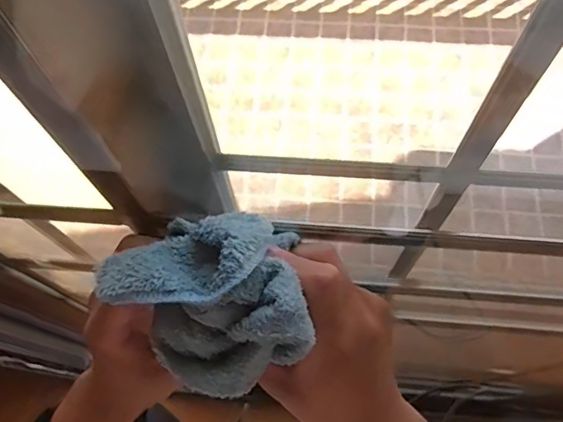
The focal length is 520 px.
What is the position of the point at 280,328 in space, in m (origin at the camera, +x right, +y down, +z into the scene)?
(-0.001, 0.054, 0.236)

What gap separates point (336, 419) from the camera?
0.29m

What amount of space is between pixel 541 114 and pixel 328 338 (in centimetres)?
184.9

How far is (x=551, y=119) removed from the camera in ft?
5.90

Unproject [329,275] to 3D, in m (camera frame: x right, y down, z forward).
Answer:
(0.024, 0.032, 0.257)

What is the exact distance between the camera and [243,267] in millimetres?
229

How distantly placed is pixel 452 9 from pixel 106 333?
1944mm

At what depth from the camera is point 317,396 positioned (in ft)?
0.93

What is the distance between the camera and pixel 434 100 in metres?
1.72

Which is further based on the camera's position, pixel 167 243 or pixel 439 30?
pixel 439 30

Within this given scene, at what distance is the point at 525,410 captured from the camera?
1.32m

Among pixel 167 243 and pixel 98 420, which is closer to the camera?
pixel 167 243

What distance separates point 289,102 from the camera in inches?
68.60

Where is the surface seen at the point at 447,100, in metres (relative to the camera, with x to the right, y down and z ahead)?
(0.550, -0.366, 1.712)

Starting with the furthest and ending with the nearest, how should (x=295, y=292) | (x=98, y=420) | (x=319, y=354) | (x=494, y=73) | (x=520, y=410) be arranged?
(x=494, y=73) → (x=520, y=410) → (x=98, y=420) → (x=319, y=354) → (x=295, y=292)

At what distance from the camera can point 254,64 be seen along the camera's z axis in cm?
180.8

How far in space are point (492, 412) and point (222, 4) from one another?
5.289ft

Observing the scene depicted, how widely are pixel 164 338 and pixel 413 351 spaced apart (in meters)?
1.23

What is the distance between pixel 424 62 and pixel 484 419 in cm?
114.6

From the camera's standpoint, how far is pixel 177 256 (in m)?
0.27

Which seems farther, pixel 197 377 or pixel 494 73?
pixel 494 73

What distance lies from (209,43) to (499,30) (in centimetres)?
106.5

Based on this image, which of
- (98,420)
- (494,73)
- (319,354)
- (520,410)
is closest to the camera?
(319,354)
